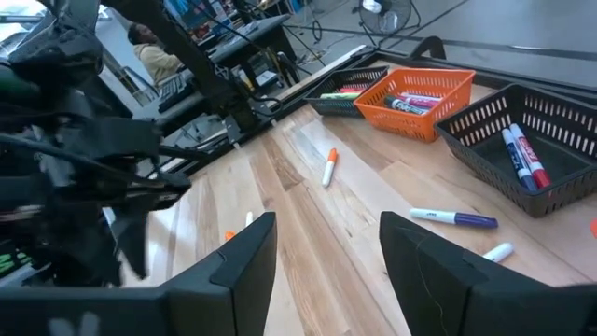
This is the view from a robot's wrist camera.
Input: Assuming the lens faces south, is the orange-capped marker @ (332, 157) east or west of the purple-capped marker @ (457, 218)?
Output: east
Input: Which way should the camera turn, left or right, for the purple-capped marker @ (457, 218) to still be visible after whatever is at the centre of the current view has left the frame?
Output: right
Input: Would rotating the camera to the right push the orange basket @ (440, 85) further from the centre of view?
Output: no
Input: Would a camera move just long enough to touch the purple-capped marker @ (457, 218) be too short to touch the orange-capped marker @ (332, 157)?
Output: yes
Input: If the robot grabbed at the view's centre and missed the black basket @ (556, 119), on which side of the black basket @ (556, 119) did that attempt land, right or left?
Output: left
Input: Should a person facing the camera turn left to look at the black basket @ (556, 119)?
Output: yes
